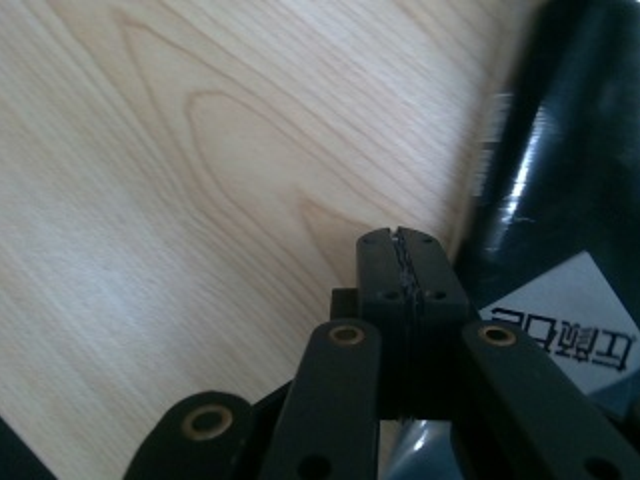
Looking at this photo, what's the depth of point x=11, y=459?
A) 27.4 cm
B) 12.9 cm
B
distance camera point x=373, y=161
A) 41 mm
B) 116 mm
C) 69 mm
B
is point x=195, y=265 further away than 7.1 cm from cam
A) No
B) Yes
B
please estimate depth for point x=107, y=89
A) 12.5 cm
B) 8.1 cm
A
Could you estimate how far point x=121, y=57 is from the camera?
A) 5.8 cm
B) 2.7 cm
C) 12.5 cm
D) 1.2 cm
C
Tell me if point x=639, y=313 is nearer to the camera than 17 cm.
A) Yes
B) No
A
